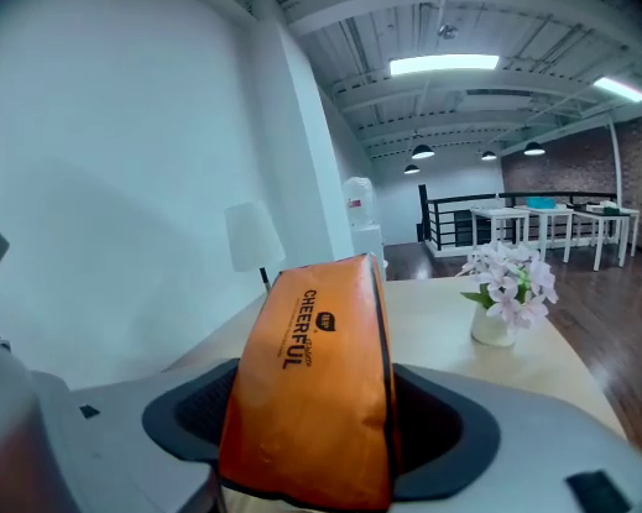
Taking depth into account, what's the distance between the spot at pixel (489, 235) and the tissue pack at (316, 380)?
348.3 centimeters
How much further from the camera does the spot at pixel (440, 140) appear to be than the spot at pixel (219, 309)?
316.6 centimeters
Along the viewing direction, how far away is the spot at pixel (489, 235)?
234.1 centimeters
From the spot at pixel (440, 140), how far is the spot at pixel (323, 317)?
554.5 centimeters
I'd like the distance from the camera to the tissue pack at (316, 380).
7.4 centimeters
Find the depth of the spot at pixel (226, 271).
68.4 centimeters
